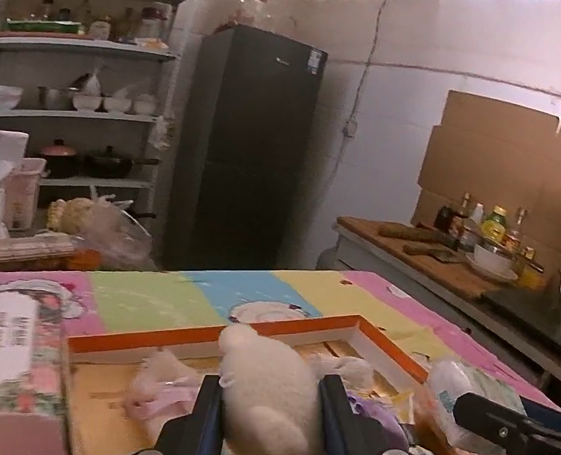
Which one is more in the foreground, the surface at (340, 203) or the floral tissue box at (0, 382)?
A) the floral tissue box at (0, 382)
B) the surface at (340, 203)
A
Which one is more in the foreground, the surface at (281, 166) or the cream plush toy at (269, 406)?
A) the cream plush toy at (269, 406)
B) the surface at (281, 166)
A
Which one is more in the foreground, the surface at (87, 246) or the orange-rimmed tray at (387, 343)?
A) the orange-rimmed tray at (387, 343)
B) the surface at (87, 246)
A
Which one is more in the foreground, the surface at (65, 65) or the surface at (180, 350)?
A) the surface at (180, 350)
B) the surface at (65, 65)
A
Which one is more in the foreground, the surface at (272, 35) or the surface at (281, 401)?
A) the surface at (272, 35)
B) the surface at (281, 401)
B
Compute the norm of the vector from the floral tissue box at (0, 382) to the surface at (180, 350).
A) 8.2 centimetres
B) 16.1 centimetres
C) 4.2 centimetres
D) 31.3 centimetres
B
